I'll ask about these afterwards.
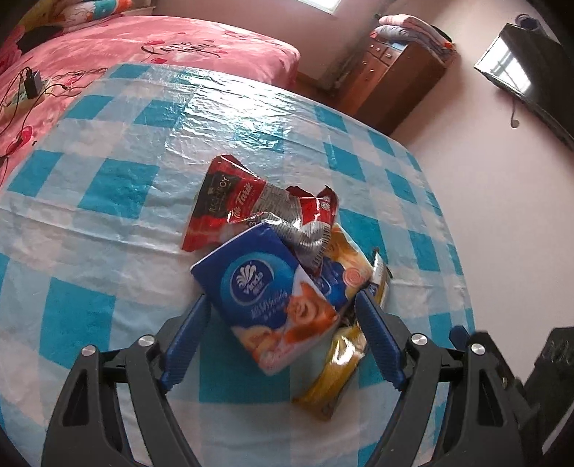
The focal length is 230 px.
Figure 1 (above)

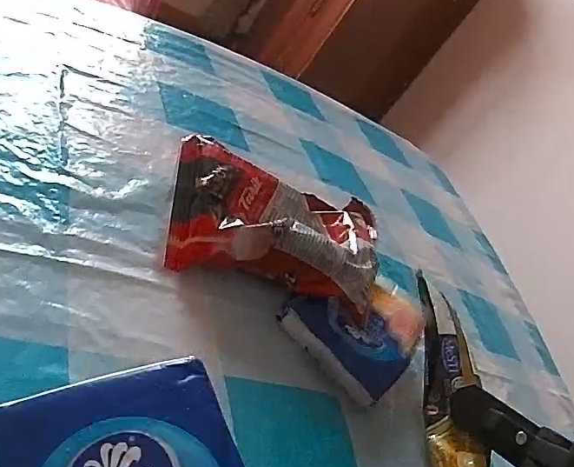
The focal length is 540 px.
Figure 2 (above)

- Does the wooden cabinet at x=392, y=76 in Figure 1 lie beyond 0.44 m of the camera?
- yes
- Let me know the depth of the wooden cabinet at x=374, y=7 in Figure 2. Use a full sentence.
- From the lens, the wooden cabinet at x=374, y=7 in Figure 2 is about 1.491 m away.
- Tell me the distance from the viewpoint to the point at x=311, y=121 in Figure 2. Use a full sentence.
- Along the camera's viewing axis, the point at x=311, y=121 in Figure 2 is 0.451 m out.
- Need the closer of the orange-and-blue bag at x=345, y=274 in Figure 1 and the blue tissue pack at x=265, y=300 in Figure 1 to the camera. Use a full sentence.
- Between the orange-and-blue bag at x=345, y=274 in Figure 1 and the blue tissue pack at x=265, y=300 in Figure 1, the lens is nearest to the blue tissue pack.
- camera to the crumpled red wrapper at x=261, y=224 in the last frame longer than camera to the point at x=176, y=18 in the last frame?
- no
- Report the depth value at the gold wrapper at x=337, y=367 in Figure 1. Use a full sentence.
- The camera sees the gold wrapper at x=337, y=367 in Figure 1 at a depth of 0.123 m.
